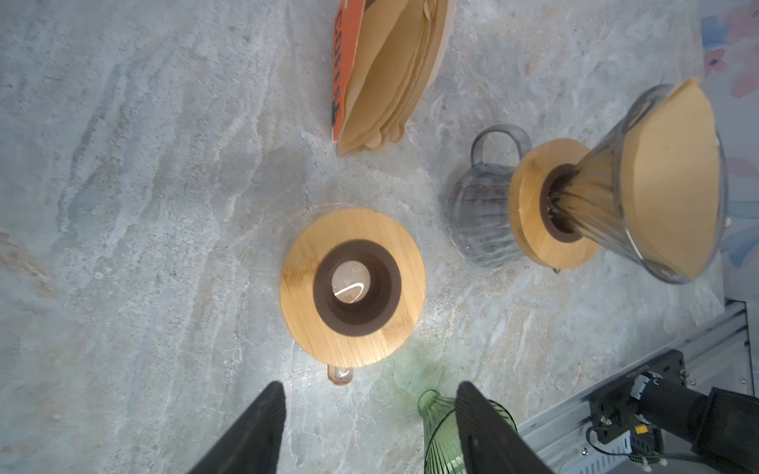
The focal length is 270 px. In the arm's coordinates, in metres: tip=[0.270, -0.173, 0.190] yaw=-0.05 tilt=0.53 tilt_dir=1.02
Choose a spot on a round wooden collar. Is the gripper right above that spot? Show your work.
Round wooden collar: at (349, 334)
Spot straight below the gripper: (336, 325)
Offset right in the image ≈ 0.008 m
Offset up in the image ≈ -0.006 m
Image right, in the arm's axes = (cos(yaw), sin(yaw)) = (cos(-0.05), sin(-0.05)) = (0.999, -0.050)
Image up, in the arm's axes = (-sin(yaw), cos(yaw)) = (0.050, 0.999)
Move = offset right · image right + offset up · image up = 0.008 · (0.999, -0.050) + (-0.006) · (0.050, 0.999) = (0.008, -0.006) m
New position = tip + move = (0.270, -0.173) + (0.008, -0.006) = (0.278, -0.179) m
Distance to move = √(0.008² + (-0.006)²) = 0.010 m
Lined up (within 0.02 m)? 0.010 < 0.02, so yes
